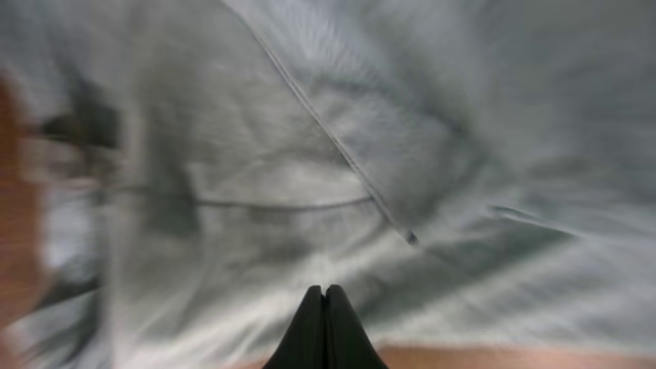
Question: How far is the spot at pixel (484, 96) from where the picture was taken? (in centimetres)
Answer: 11.0 centimetres or so.

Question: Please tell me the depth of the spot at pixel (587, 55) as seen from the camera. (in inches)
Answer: Estimated at 4.1 inches.

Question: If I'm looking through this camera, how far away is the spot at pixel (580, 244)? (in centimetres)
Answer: 12.3 centimetres.

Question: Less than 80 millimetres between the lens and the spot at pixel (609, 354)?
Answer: No.

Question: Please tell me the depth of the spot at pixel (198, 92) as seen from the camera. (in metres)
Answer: Maybe 0.115 metres.

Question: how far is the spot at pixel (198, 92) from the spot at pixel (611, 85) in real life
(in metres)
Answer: Around 0.138 metres, point to point.

